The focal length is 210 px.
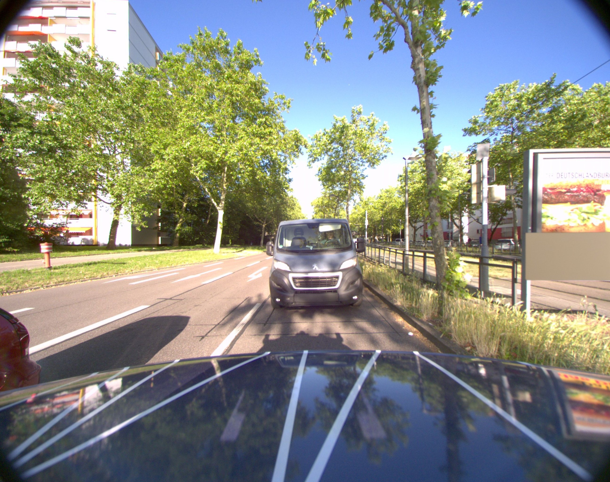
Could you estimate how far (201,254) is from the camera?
2063 centimetres

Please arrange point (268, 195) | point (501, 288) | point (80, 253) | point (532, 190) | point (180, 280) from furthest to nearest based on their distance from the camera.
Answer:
point (268, 195), point (80, 253), point (180, 280), point (501, 288), point (532, 190)

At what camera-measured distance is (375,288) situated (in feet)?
21.1

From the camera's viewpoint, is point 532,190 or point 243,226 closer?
point 532,190

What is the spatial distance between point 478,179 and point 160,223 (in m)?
48.9

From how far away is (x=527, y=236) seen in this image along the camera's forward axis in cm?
326

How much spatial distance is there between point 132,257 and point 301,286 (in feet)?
58.0

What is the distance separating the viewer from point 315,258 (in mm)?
4700

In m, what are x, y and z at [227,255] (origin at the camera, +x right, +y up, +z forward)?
(-8.27, -1.25, 22.39)

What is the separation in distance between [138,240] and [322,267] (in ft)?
142

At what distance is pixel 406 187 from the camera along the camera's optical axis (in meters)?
7.91

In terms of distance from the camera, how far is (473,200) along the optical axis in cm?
579

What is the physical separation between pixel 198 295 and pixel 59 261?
13550 millimetres

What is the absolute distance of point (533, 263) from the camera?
3224mm

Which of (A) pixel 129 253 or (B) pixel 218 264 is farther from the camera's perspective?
(A) pixel 129 253

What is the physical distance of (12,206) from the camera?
1367 centimetres

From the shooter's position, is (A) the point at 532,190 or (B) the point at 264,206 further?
(B) the point at 264,206

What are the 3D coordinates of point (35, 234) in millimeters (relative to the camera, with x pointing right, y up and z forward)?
(-18556, 641, 14681)

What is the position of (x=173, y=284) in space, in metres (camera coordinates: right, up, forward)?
(-5.71, -1.75, 9.20)

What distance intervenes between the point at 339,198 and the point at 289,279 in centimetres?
2365

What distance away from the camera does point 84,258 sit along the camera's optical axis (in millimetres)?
15549

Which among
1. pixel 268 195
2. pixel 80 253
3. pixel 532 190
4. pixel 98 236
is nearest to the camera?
pixel 532 190

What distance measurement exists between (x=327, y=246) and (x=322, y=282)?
194 cm
